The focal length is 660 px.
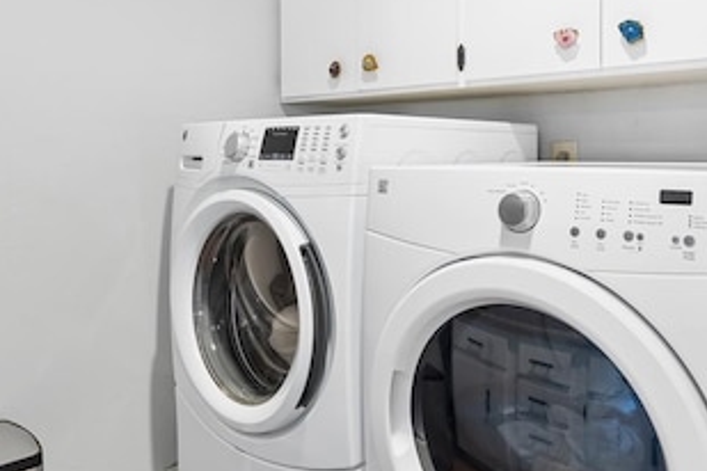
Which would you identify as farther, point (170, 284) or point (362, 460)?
point (170, 284)

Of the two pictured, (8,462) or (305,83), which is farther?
(305,83)

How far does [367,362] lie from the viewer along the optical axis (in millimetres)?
1392

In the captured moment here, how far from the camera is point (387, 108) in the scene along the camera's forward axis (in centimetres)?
237

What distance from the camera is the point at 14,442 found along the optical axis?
1533 millimetres

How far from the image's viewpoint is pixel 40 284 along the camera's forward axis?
170cm

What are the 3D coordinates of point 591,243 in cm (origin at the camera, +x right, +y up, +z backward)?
(36, -1, -107)

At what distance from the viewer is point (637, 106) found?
5.98 ft

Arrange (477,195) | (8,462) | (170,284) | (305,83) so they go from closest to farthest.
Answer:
(477,195) → (8,462) → (170,284) → (305,83)

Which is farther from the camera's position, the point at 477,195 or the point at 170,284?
the point at 170,284

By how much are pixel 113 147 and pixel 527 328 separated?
1.24m

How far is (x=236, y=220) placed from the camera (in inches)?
66.7

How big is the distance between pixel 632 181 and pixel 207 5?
1.47m

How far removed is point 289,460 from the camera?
1.57 m

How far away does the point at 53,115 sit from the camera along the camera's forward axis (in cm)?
168

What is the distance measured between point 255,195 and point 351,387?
1.59ft

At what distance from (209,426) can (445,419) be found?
2.35 ft

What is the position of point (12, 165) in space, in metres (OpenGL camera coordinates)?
(-0.88, 0.18, -1.61)

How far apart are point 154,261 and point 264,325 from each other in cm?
44

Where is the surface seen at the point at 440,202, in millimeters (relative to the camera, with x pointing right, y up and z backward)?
(154, 66, -1229)

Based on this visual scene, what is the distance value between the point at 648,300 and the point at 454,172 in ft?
1.23

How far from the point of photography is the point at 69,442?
181 cm

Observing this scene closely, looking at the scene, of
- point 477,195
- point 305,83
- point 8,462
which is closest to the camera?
point 477,195
